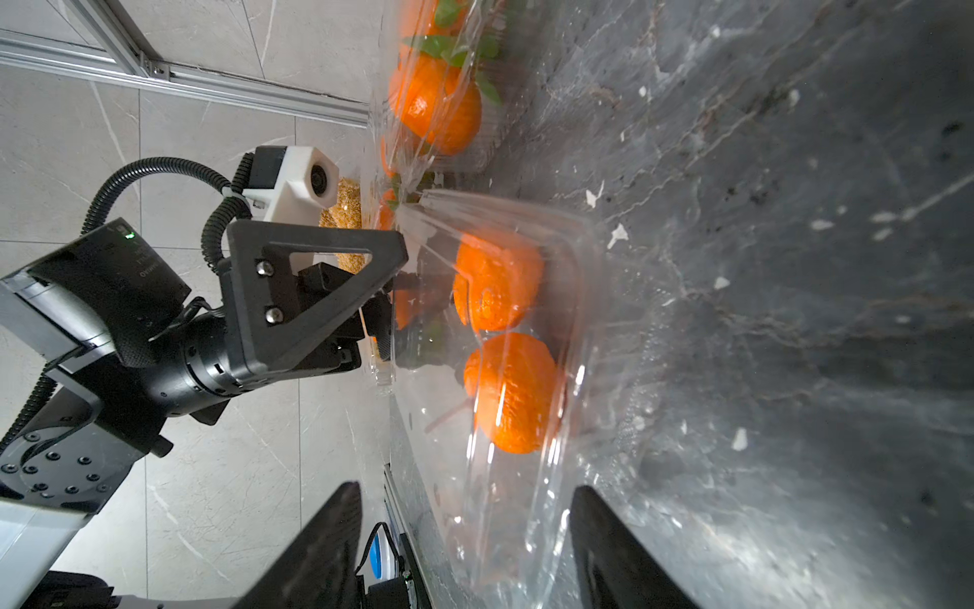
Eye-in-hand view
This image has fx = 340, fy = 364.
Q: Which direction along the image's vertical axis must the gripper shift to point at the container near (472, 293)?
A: Up
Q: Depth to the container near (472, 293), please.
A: About 0.175 m
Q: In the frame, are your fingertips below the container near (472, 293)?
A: Yes
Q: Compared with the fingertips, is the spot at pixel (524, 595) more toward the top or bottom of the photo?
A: Bottom
